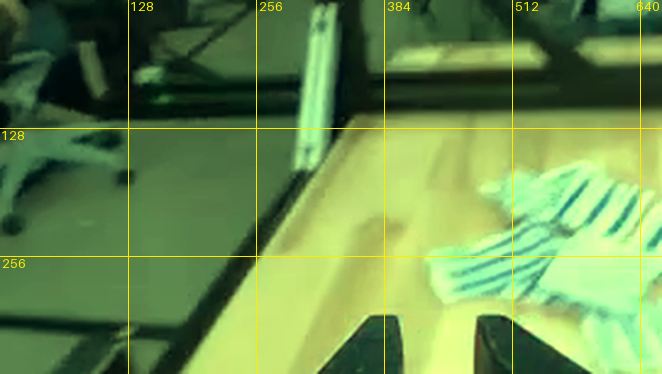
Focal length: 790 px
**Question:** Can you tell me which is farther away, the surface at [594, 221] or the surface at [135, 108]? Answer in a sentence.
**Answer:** The surface at [135, 108], it's more distant.

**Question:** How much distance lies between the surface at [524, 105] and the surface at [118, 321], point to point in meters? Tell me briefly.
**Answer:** Around 1.575 m.

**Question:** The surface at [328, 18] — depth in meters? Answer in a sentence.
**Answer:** It's about 0.703 m away.

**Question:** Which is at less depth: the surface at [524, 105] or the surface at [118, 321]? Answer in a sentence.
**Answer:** Pretty sure it's the surface at [524, 105].

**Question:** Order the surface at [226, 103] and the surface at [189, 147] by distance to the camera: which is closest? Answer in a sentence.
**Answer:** The surface at [226, 103] is in front.

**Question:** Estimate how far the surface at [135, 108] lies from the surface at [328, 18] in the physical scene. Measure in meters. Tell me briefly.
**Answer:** Around 0.260 m.

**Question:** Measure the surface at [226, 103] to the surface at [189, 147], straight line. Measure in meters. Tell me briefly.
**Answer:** Around 2.249 m, point to point.

